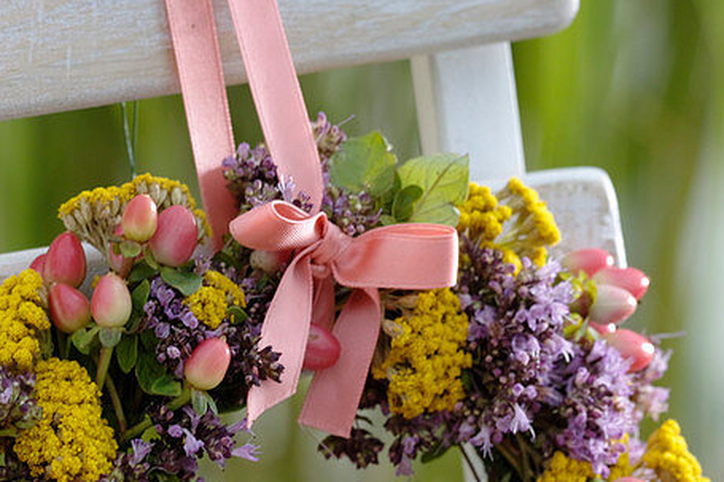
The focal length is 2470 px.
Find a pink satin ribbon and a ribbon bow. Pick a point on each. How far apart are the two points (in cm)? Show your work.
Pink satin ribbon: at (284, 132), depth ≈ 56.4 cm
Ribbon bow: at (317, 298), depth ≈ 56.6 cm
Offset across the image ≈ 3.8 cm
Depth offset = 56.6 - 56.4 = 0.2 cm
Total distance = sqrt(offset across the image^2 + depth offset^2) = sqrt(3.8^2 + 0.2^2) = 3.8 cm
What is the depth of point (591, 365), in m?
0.570
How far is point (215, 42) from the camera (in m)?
0.571
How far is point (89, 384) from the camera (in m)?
0.545
